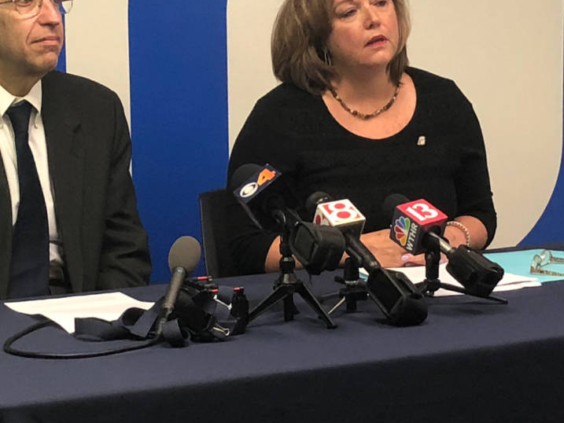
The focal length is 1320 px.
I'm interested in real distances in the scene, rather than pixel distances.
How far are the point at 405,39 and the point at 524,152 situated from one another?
3.24 ft

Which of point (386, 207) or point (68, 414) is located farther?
point (386, 207)

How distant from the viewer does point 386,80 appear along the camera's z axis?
306 centimetres

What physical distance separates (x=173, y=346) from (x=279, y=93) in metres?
1.17

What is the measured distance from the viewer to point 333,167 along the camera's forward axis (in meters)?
2.90

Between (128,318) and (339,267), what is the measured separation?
546 millimetres

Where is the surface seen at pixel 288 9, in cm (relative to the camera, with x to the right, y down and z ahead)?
(1, -46, 303)

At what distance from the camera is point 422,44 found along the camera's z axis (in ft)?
12.2

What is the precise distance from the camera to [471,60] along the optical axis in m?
3.78

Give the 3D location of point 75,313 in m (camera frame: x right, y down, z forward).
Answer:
(-0.33, 0.16, 2.12)

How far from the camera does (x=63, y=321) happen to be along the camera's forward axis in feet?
6.75

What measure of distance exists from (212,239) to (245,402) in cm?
116

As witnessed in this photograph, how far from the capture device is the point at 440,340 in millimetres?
1943

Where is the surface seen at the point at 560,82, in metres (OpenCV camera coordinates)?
(0.82, -0.38, 3.90)

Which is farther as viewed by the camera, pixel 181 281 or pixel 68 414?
pixel 181 281

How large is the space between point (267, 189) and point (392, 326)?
0.29 meters

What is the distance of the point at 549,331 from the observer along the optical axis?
6.54 feet

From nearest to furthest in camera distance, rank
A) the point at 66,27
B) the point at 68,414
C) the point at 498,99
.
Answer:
the point at 68,414, the point at 66,27, the point at 498,99

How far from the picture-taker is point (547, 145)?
391 cm

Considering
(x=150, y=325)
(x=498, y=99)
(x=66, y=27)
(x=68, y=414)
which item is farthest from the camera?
(x=498, y=99)

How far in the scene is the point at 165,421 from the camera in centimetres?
171

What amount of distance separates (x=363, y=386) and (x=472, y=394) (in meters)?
0.18

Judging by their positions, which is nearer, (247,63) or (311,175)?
(311,175)
